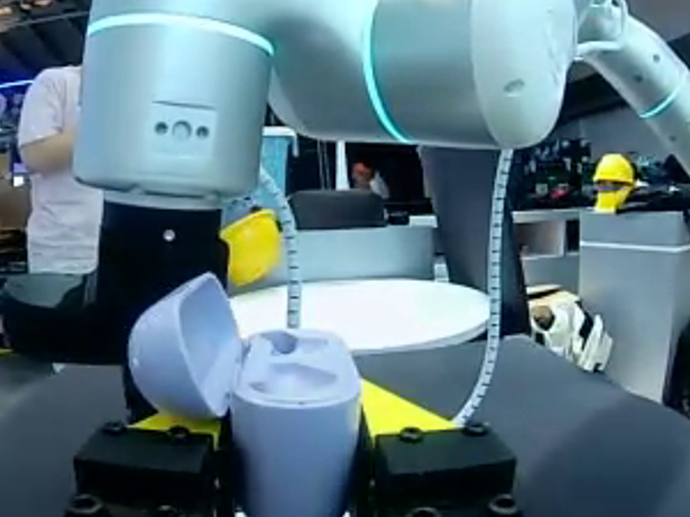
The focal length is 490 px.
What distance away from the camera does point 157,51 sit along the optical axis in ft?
0.589

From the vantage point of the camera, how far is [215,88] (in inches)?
7.60

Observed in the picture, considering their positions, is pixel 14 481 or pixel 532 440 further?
pixel 532 440

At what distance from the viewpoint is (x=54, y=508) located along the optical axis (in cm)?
27.1

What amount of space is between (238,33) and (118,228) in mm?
105

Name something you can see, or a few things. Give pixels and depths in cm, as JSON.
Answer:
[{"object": "lavender earbud case", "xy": [295, 433], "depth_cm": 8.8}]

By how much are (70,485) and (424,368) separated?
0.437 m

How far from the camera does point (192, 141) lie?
0.635 ft

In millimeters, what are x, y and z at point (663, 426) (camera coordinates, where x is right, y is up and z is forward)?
(299, -164, 363)

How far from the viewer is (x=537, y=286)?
2303 millimetres

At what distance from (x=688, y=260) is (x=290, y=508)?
81.99 inches

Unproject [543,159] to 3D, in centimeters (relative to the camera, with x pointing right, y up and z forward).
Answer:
(214.2, 99.6, 479.3)

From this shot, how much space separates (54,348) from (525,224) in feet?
8.775

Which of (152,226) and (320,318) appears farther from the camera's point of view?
(320,318)

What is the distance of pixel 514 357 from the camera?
2.056 ft

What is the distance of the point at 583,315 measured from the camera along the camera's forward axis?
1.380 m

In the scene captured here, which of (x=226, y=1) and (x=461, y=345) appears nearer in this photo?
(x=226, y=1)

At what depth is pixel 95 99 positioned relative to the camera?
0.188 metres
